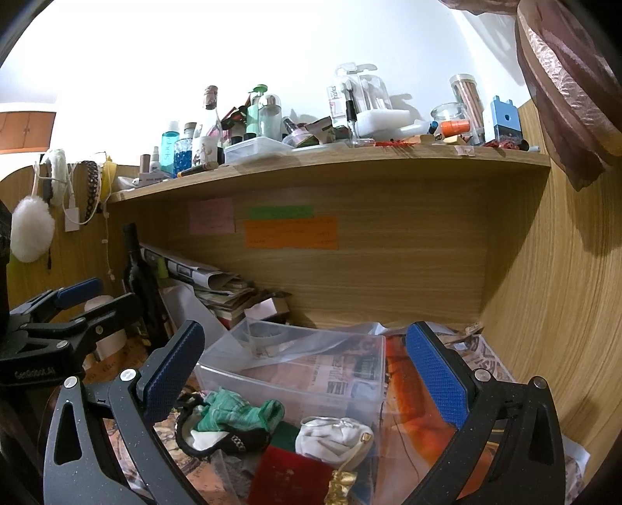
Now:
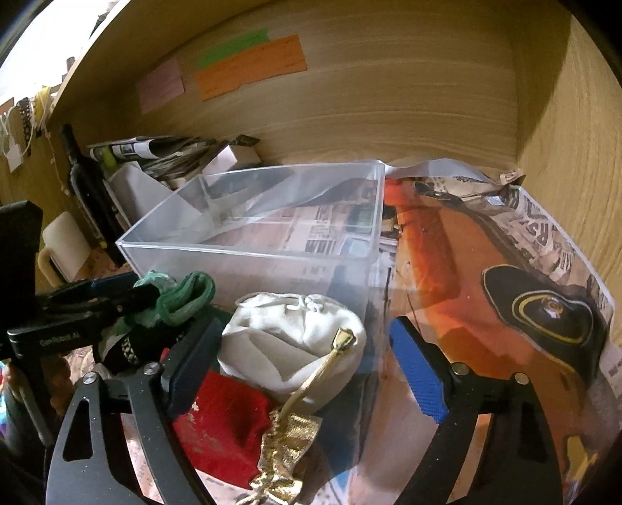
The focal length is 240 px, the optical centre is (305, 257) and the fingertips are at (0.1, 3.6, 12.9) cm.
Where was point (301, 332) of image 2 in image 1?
[341, 436]
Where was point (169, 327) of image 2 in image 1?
[265, 432]
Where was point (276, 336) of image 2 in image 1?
[328, 439]
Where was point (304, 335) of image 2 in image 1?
[343, 437]
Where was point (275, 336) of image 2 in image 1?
[328, 439]
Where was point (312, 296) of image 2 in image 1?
[344, 419]
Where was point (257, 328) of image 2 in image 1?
[318, 436]
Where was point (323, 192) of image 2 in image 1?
[336, 345]
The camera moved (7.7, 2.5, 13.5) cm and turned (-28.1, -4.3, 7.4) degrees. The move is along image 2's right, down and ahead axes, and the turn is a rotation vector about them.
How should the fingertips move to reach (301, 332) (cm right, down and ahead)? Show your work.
Same point in image 1: (341, 436)
Lens distortion: too large to triangulate
Depth ≈ 11.9 cm
Right of the camera ≈ -0.2 cm
Down from the camera ≈ 3.9 cm
From the fingertips = (right, down, depth) - fingertips = (-0.2, 3.9, 11.9) - (0.1, 3.6, 12.9) = (-0.3, 0.3, -1.0) cm
Is that point where the fingertips would close? yes
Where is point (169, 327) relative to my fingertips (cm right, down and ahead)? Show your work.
Same point in image 1: (265, 432)
Lens distortion: too large to triangulate
Depth ≈ 13.1 cm
Right of the camera ≈ -8.7 cm
Down from the camera ≈ 4.5 cm
From the fingertips = (right, down, depth) - fingertips = (-8.7, 4.5, 13.1) - (0.1, 3.6, 12.9) = (-8.8, 0.9, 0.2) cm
Is that point where the fingertips would close? no
